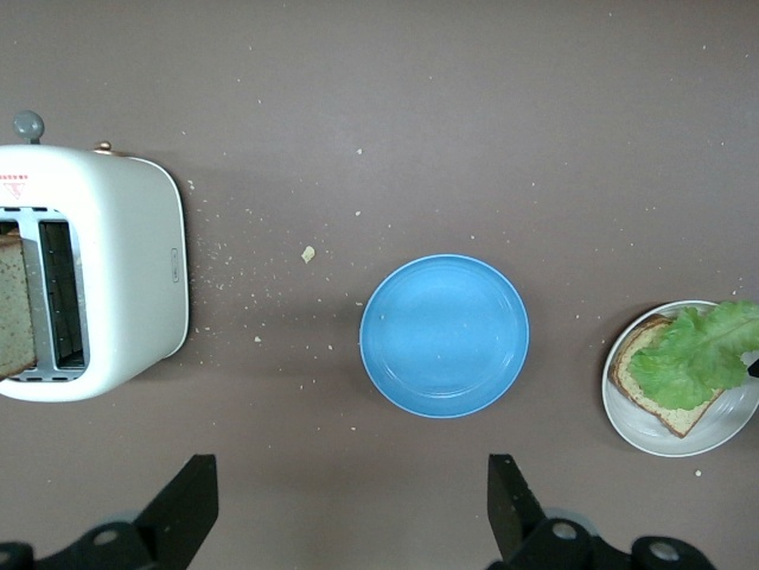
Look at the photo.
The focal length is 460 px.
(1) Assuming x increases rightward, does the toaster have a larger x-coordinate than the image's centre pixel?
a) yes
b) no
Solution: b) no
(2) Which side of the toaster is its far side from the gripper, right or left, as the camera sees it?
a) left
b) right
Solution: a) left
